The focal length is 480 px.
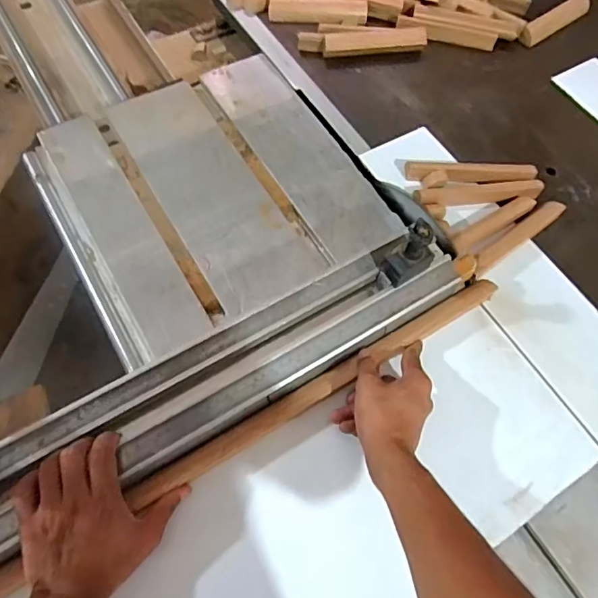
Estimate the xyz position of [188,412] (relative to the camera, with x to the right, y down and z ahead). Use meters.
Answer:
(-0.103, 0.106, 0.448)

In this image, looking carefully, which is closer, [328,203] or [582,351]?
[582,351]

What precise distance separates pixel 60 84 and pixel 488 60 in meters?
0.697

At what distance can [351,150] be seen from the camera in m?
0.673

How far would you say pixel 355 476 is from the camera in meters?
0.477

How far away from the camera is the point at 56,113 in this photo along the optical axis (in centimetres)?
74.6

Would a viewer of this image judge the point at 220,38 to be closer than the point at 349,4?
No

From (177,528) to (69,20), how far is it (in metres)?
0.866

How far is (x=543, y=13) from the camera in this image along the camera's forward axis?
0.813 m

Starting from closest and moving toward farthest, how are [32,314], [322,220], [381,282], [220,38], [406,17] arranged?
1. [381,282]
2. [322,220]
3. [406,17]
4. [220,38]
5. [32,314]

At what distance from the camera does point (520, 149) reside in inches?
26.71

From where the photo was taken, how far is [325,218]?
2.036 feet

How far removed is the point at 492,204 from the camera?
2.124ft

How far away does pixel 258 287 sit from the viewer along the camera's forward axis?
1.889ft

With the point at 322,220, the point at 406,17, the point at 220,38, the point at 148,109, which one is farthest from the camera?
the point at 220,38

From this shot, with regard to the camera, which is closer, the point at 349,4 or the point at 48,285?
the point at 349,4

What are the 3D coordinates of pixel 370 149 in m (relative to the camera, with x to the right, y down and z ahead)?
(0.101, -0.212, 0.681)

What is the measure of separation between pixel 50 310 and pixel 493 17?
132.2cm

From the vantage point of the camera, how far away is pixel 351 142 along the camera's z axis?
683 mm

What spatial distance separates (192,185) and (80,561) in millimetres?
441

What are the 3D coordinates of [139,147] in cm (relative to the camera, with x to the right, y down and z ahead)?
(-21.6, -20.5, 65.0)

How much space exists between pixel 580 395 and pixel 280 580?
378 millimetres

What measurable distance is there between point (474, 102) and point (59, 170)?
1.989 feet
